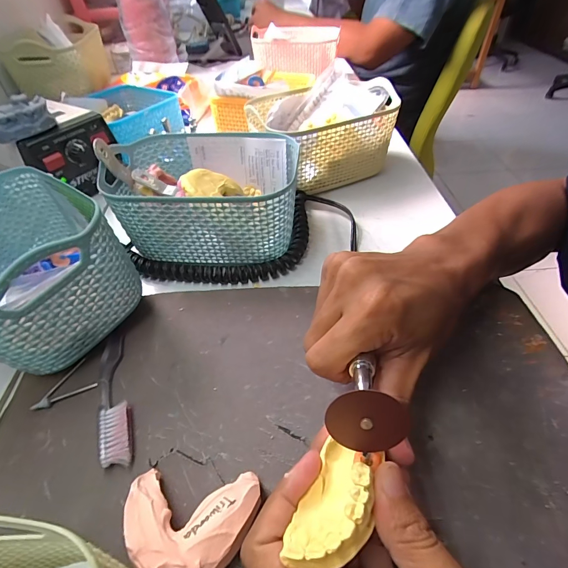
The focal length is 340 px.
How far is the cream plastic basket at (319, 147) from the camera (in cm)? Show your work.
Edge pixels: (248, 130), (399, 98)
True span ≈ 18.9 cm
Apparent span = √((399 - 248)² + (130 - 98)²) = 154 px
Distance from the camera = focal length · true span / apparent span = 340 · 18.9 / 154 = 41.7 cm
